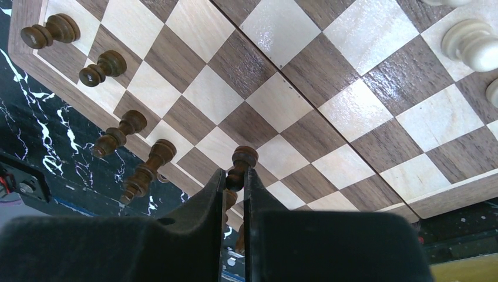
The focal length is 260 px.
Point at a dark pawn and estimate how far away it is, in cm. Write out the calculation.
Position in the image: (109, 67)
Opposite edges: (79, 78), (123, 58)
Span in the image = √((123 - 79)² + (78 - 58)²) = 48 px
True span ≈ 2.8 cm
Depth = focal length · true span / span in the image = 260 · 2.8 / 48 = 15.2 cm
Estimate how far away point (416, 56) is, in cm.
11.7
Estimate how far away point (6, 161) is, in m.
0.330
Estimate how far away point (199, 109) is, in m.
0.168
